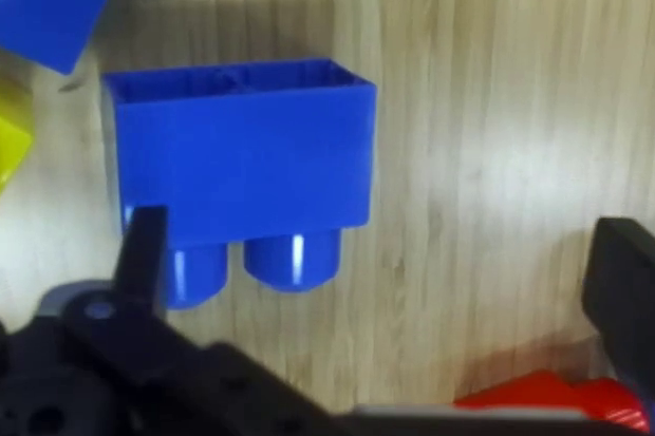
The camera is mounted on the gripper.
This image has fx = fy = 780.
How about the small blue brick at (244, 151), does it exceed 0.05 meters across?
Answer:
yes
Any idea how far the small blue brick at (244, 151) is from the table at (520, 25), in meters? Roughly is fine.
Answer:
0.10 meters
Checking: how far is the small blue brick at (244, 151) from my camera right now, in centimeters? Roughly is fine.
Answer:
18 centimeters
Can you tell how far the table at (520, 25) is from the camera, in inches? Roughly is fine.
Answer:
9 inches
